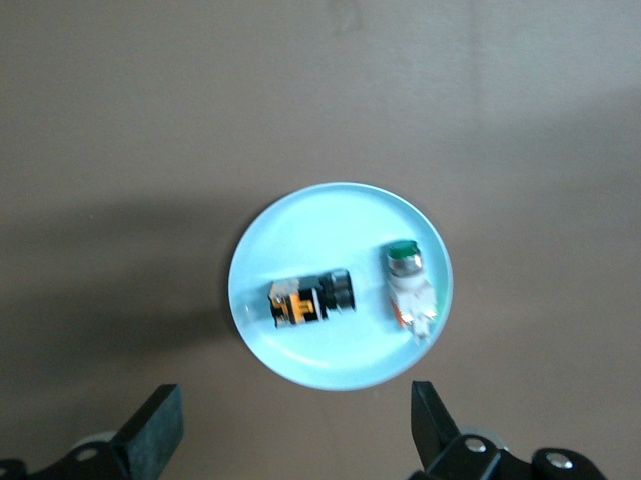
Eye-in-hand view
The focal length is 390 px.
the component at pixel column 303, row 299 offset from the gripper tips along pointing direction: 14.0 cm.
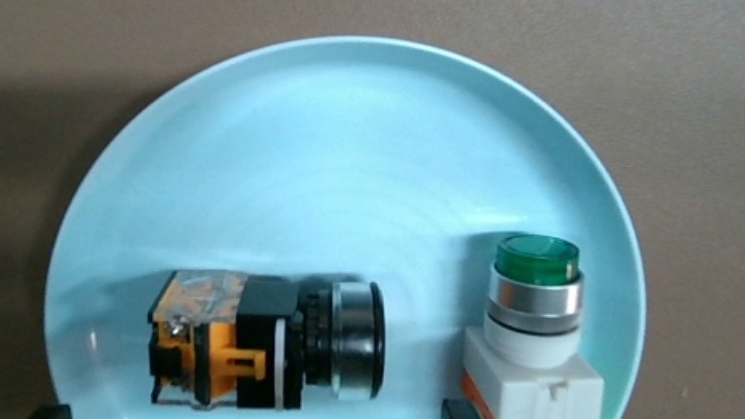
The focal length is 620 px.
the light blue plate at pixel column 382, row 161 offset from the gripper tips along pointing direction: 3.5 cm.
